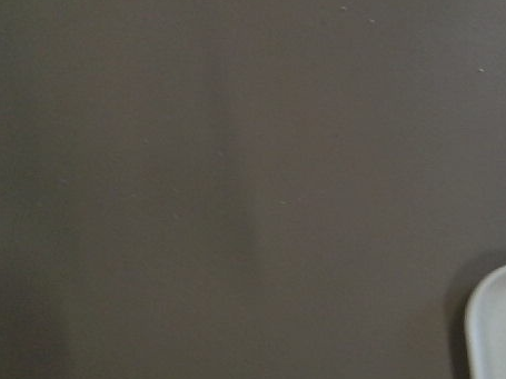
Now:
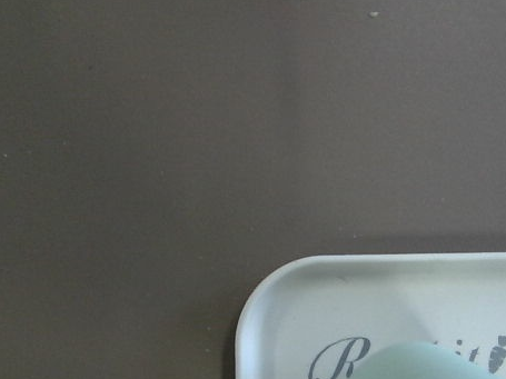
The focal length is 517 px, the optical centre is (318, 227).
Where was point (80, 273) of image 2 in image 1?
[343, 291]
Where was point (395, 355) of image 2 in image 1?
out of view
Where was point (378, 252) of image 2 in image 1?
out of view
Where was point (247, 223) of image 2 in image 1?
[458, 244]
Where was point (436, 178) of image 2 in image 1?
out of view
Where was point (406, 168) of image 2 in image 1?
out of view
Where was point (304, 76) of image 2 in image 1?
[488, 133]
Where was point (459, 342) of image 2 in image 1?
out of view
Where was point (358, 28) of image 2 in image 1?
out of view
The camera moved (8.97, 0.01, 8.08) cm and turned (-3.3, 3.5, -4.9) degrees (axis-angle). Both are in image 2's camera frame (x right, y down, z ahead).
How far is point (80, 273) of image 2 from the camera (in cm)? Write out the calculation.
In image 1: (343, 291)
Lens distortion: small
Without the rotation = (343, 291) rotated by (3.3, -3.5, 4.9) degrees = (307, 261)
Disparity in x = 307 - 80 = 227 px
Pixels from centre = 307 - 318 = -11 px
Depth = (focal length * move right - pixels from centre * move ahead) / disparity = (517 * 8.97 - (-11) * 8.08) / 227 = (4637.49 - (-88.88)) / 227 = 4726.37 / 227 = 20.8 cm
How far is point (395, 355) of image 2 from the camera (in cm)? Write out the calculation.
In image 1: out of view, so can't triangulate
Depth by eye: about 21.6 cm
